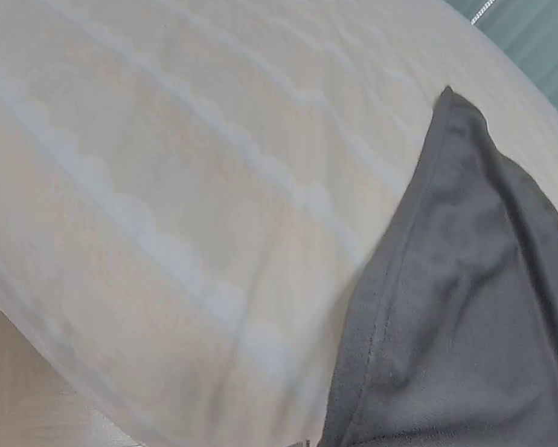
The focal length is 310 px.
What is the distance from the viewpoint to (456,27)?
27.81 inches

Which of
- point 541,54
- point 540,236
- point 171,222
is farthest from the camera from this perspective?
point 541,54

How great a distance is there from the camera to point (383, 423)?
11.1 centimetres

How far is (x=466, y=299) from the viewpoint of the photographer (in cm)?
17.1

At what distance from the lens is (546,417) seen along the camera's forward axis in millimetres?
143

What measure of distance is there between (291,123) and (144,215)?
0.111m

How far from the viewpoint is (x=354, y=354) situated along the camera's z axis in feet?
0.395

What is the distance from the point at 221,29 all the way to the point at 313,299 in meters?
0.223

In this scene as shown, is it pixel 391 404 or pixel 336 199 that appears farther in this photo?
pixel 336 199

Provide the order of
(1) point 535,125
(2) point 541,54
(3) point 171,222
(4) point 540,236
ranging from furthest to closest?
1. (2) point 541,54
2. (1) point 535,125
3. (4) point 540,236
4. (3) point 171,222

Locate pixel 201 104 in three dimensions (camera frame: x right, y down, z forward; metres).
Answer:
(-0.046, -0.070, 0.184)

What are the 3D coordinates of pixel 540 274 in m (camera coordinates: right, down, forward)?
(0.225, 0.034, 0.214)

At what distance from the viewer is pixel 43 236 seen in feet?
0.410

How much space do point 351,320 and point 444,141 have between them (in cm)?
21.7

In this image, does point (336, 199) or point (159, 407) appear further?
point (336, 199)

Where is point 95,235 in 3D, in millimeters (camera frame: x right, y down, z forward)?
(-81, 3, 129)

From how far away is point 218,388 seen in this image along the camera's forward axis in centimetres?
11.5

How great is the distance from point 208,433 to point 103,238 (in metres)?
0.094

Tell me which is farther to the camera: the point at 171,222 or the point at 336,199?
the point at 336,199

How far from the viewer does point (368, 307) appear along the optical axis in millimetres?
136

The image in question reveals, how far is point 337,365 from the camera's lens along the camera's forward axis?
11.7 cm

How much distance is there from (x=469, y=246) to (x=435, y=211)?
3.5 cm

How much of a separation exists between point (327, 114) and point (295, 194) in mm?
85
